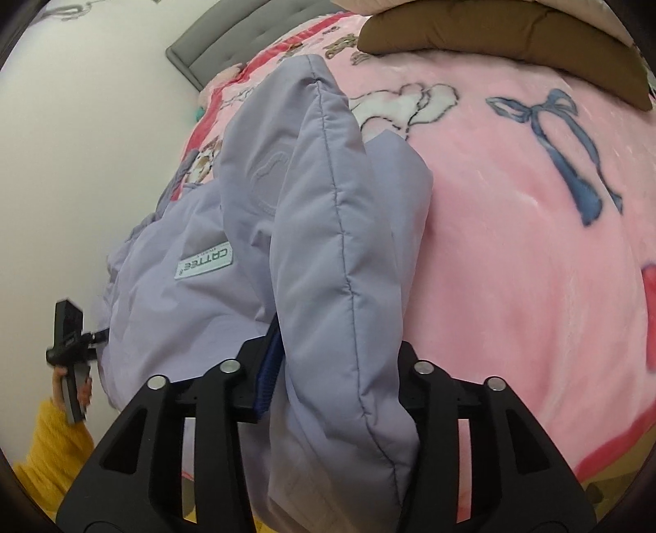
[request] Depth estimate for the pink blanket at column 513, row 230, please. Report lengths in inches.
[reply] Its depth is about 5.6 inches.
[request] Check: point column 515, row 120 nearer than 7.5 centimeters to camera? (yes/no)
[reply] No
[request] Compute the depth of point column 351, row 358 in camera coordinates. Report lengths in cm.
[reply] Approximately 6.9 centimeters.
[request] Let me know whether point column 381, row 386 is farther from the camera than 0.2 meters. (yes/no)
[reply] No
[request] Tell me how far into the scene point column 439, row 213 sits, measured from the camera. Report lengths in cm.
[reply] Estimated at 18.0 centimeters.
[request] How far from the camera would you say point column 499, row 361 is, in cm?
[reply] Close to 11.8 centimeters.
